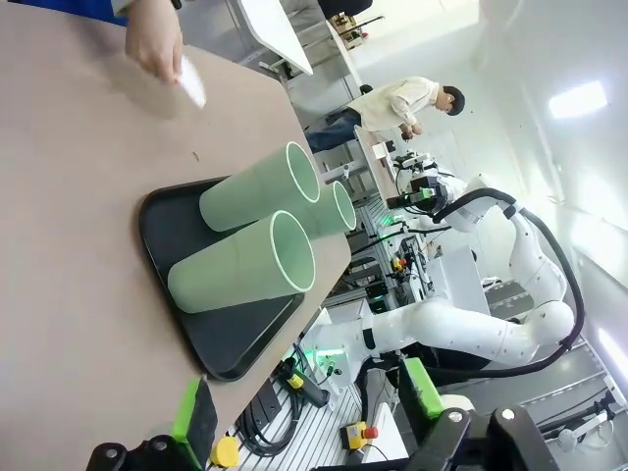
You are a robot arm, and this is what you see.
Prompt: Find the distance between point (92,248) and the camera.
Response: Roughly 30.1 cm

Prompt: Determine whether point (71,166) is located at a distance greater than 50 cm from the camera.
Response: No

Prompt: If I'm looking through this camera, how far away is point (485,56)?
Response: Roughly 342.7 cm

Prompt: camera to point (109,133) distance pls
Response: Roughly 34.7 cm

